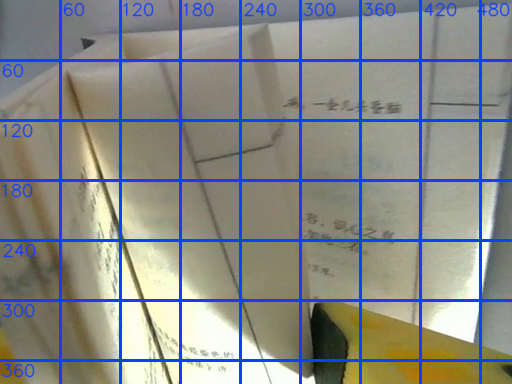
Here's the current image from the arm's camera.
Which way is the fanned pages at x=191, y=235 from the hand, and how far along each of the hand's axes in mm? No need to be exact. 5 mm left, then 27 mm up, then 6 mm back
